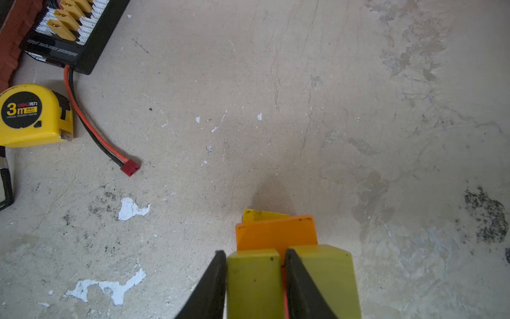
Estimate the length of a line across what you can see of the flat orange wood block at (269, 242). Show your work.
Real span ~ 5.7 cm
Edges: (237, 247), (316, 237)
Span in pixels = sqrt((316 - 237)**2 + (247 - 237)**2) = 80 px
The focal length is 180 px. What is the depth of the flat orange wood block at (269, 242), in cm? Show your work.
Depth = focal length * real span / span in pixels = 180 * 5.7 / 80 = 12.8 cm
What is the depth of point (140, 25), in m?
0.230
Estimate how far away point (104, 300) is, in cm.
16.2
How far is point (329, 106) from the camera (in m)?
0.219
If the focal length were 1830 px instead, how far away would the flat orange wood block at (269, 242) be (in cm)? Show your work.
Depth = focal length * real span / span in pixels = 1830 * 5.7 / 80 = 130.4 cm
